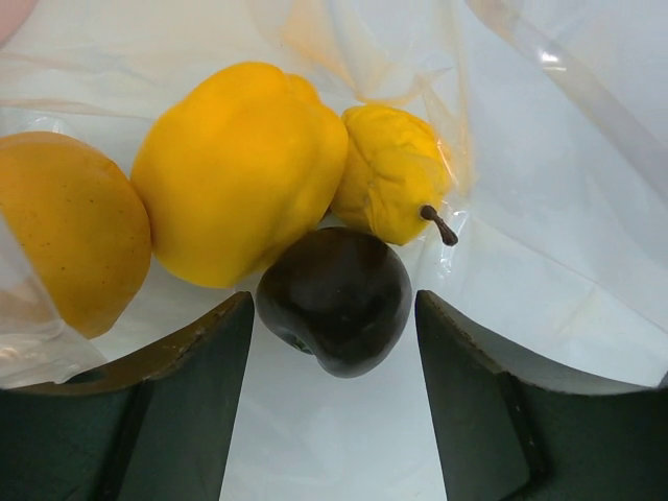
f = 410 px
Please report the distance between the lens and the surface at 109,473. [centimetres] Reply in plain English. The camera is separated from the surface at 109,473 by 6.2cm.
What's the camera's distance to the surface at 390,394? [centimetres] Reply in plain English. The camera sees the surface at 390,394 at a depth of 22.2cm.
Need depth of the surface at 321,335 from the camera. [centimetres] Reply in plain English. Along the camera's viewing axis, the surface at 321,335 is 15.0cm out.
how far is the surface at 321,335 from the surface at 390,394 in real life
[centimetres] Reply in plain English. The surface at 390,394 and the surface at 321,335 are 9.2cm apart.
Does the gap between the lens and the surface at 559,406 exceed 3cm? Yes
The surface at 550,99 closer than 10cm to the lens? No
